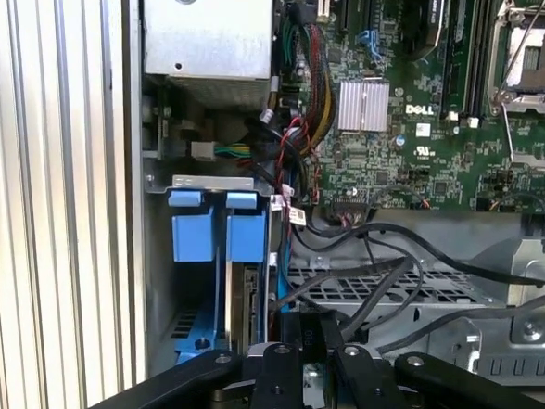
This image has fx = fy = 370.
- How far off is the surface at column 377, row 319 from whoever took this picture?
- It's about 27.6 centimetres away.
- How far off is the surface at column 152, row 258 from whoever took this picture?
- It's about 22.2 centimetres away.
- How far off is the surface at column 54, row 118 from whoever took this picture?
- It's about 33.3 centimetres away.
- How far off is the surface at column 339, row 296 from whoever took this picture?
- It's about 28.9 centimetres away.
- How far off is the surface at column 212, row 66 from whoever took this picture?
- It's about 18.2 centimetres away.
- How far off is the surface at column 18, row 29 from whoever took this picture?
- It's about 32.3 centimetres away.
